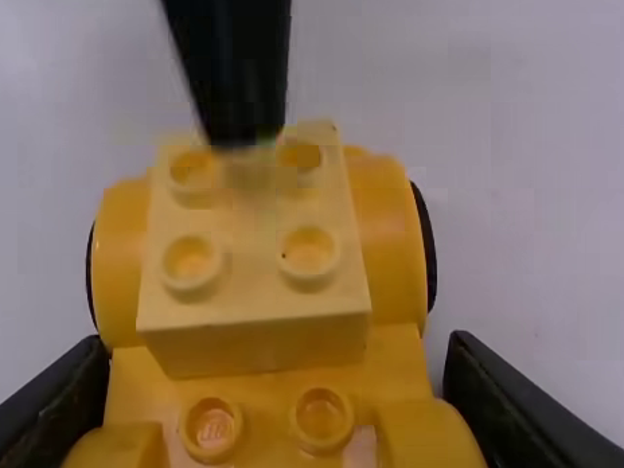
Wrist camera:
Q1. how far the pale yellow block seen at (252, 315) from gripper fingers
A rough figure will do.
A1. approx. 1 inch

